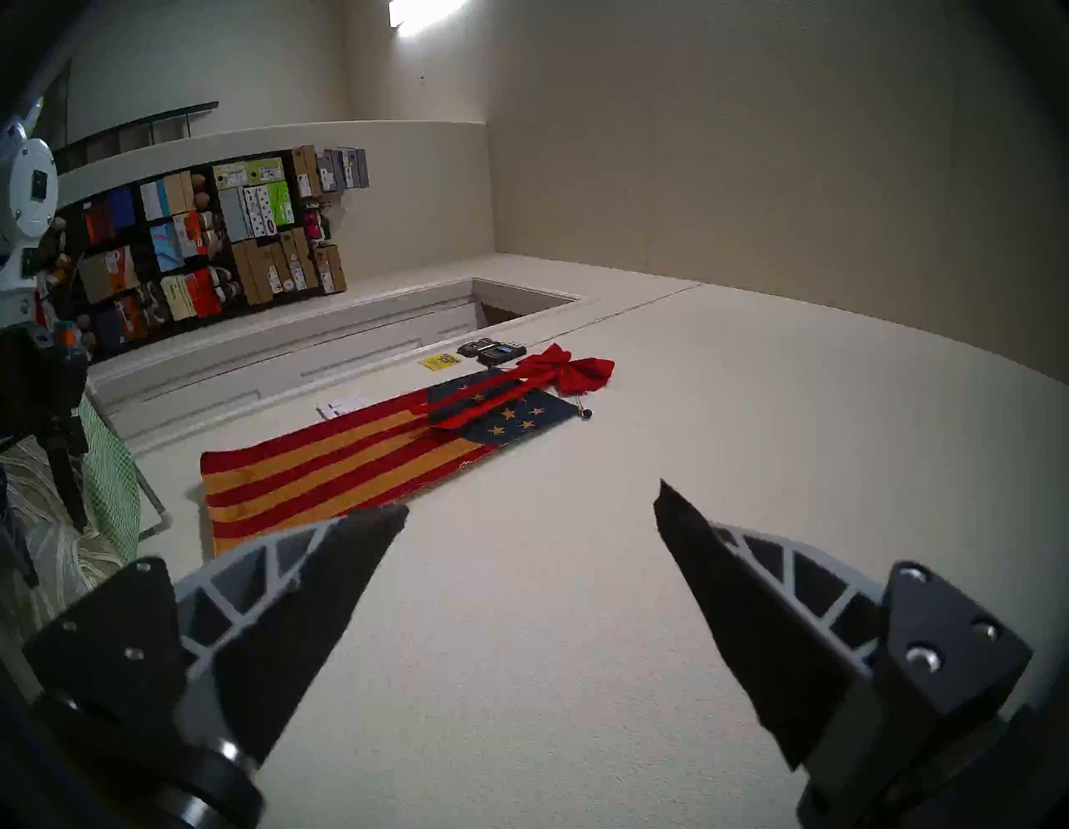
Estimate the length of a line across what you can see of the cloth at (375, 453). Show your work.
Physical span ≈ 73.4 cm
Endpoints: (207, 505), (558, 398)
Span in the image = √((558 − 207)² + (505 − 398)²) = 367 px
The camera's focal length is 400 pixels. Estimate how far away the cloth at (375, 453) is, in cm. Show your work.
Depth = focal length × physical span / span in the image = 400 × 73.4 / 367 = 80.0 cm
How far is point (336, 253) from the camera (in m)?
2.045
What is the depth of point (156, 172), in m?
1.430
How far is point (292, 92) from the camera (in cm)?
348.8
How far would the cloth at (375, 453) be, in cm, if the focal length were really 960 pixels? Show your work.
Depth = focal length × physical span / span in the image = 960 × 73.4 / 367 = 192.0 cm
